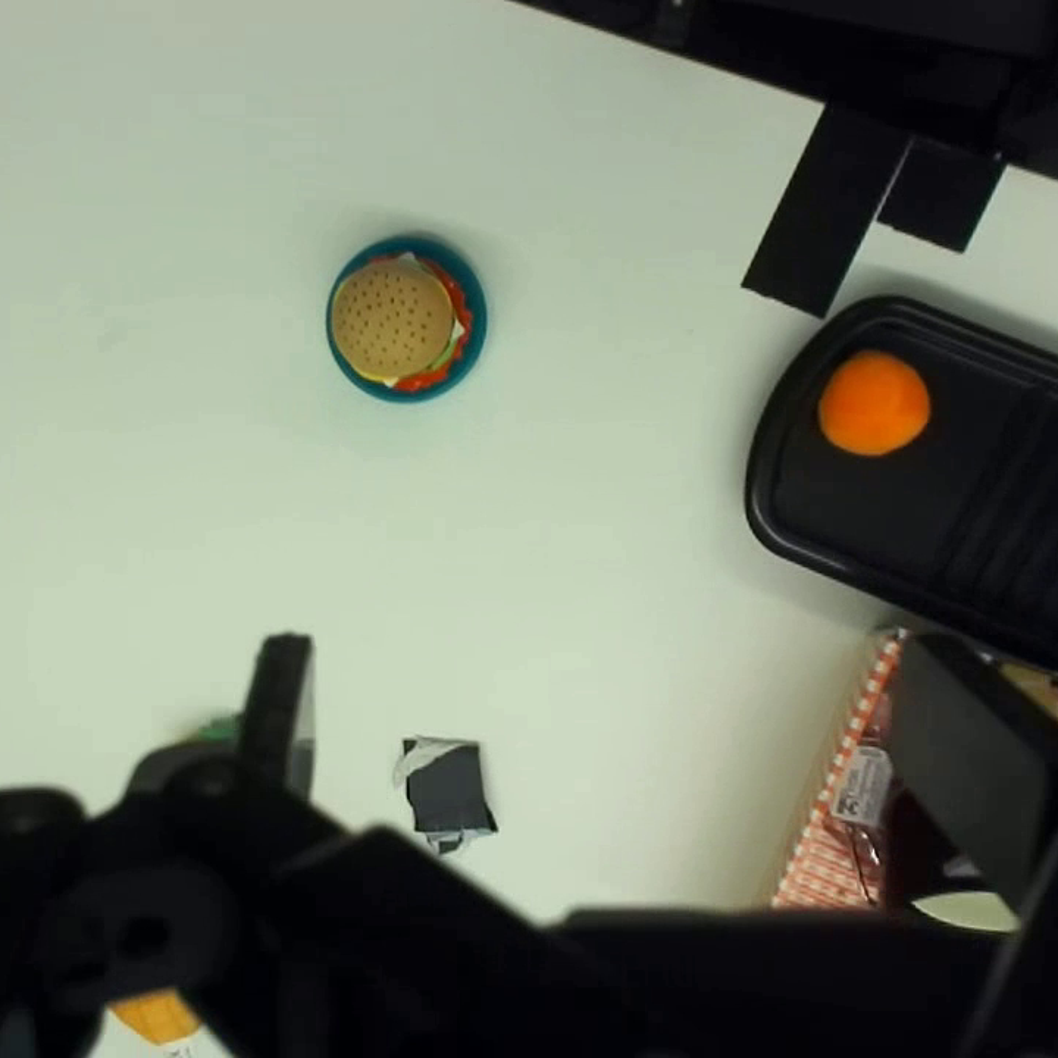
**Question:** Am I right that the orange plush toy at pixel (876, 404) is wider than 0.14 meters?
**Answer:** no

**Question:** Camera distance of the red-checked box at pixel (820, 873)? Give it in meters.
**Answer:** approximately 0.643 meters

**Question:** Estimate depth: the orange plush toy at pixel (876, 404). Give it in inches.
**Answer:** approximately 22.5 inches

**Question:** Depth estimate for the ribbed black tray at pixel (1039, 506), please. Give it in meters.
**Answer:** approximately 0.602 meters

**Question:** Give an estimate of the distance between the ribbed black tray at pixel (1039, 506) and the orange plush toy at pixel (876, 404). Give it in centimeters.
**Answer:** approximately 12.1 centimeters

